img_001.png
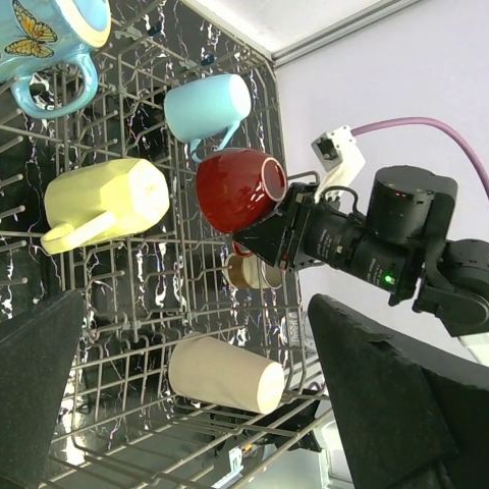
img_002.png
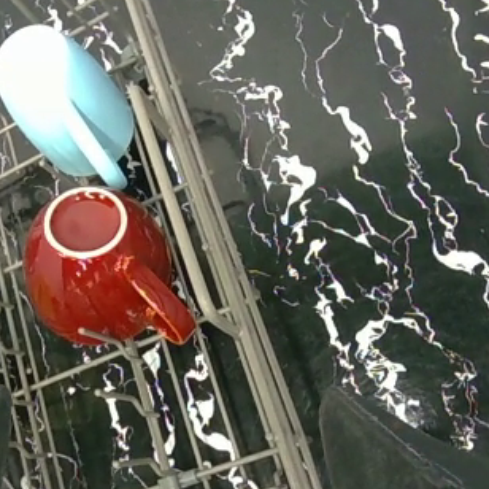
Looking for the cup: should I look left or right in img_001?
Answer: Left.
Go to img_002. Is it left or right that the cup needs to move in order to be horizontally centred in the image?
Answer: Right.
